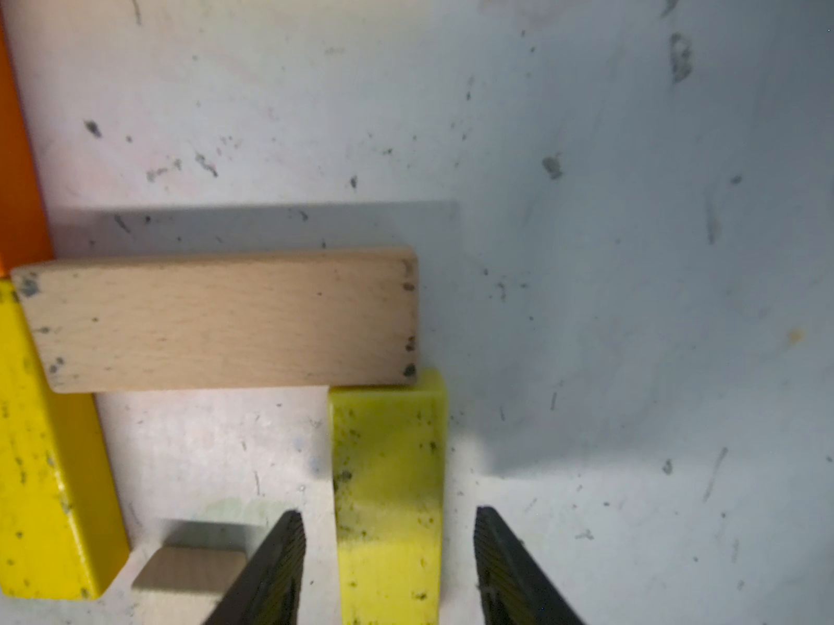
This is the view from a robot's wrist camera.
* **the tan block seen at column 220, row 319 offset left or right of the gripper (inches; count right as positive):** -1.5
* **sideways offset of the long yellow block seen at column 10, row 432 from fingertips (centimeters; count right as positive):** -9.4
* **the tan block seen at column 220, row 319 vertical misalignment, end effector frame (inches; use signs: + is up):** 2.1
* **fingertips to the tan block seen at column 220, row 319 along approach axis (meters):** 0.009
